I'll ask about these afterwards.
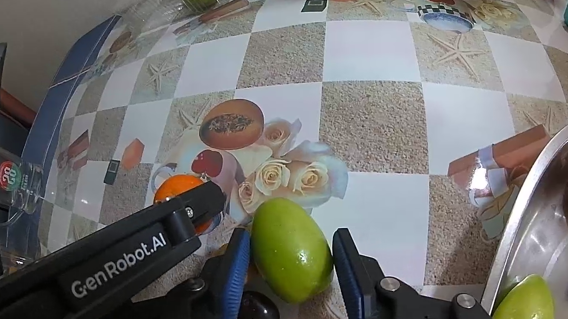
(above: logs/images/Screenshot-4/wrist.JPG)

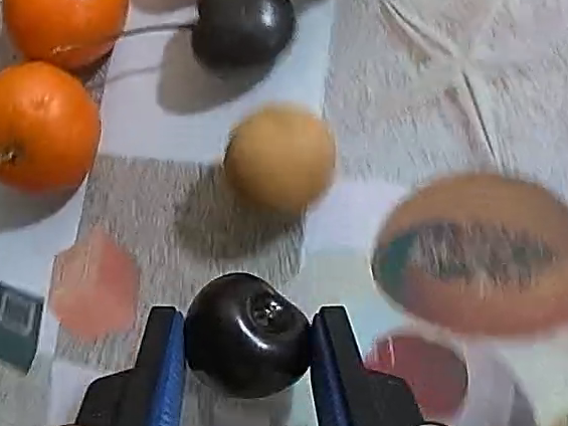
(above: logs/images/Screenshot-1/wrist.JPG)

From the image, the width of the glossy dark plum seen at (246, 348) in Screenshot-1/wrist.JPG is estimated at 2.7 centimeters.
